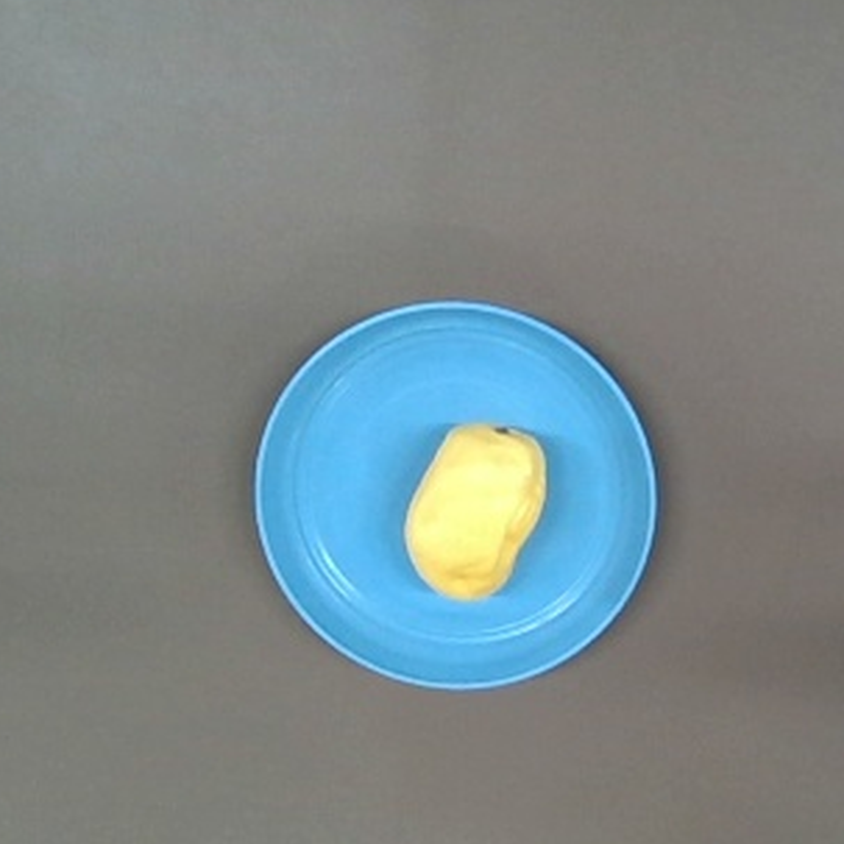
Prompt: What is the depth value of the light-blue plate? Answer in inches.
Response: 21.6 in

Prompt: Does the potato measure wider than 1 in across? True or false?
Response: True

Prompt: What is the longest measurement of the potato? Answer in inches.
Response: 3.4 in

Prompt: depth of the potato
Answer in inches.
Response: 20.1 in

